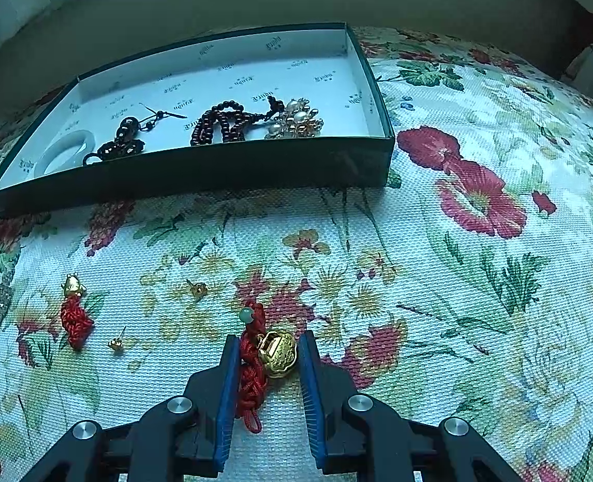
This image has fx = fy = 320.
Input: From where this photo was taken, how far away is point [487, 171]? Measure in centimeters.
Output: The depth is 18 cm.
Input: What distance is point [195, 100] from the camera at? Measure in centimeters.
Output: Estimated at 25 cm.
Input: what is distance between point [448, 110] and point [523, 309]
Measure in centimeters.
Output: My estimate is 17 cm.
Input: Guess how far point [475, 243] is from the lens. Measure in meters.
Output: Roughly 0.15 m from the viewpoint.
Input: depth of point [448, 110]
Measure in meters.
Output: Roughly 0.22 m.
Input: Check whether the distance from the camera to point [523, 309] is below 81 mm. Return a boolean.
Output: false
